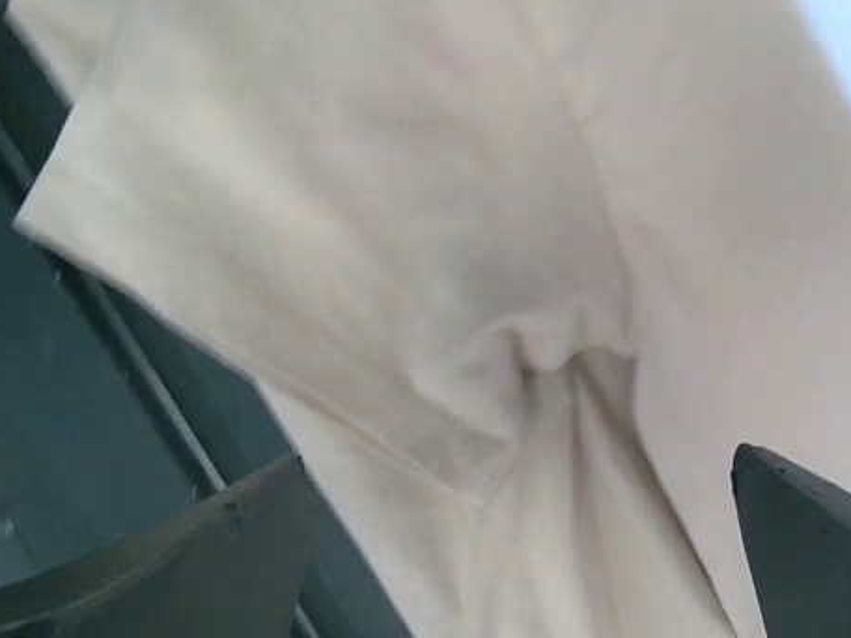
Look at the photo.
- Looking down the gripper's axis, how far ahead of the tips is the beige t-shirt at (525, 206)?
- 0.126 m forward.
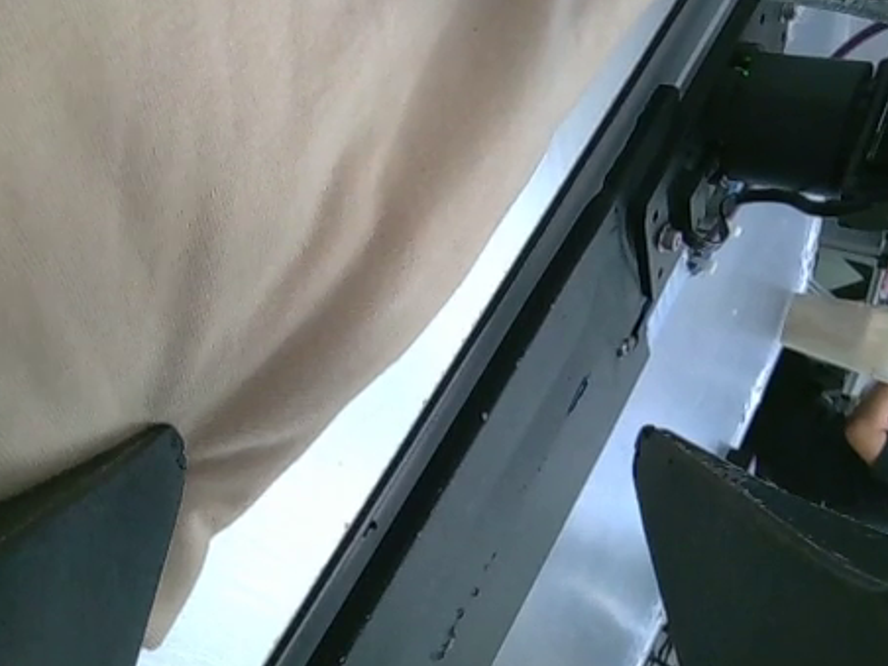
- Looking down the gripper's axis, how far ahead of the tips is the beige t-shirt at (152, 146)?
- 0.026 m forward.
